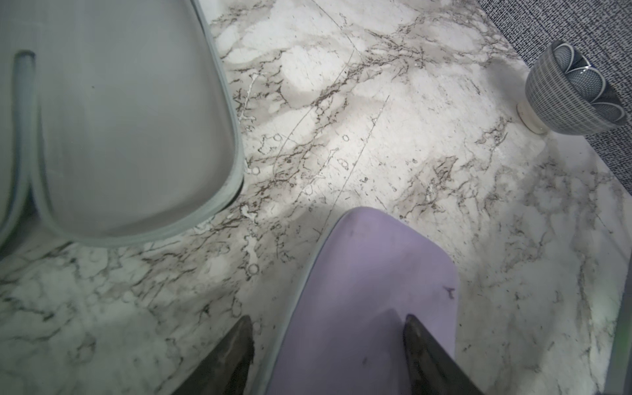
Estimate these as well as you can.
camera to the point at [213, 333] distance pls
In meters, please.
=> 0.100
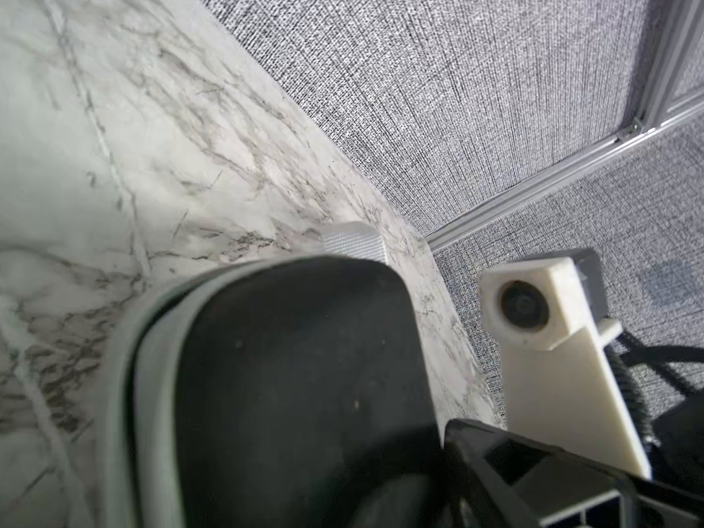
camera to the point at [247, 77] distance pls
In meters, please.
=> 0.278
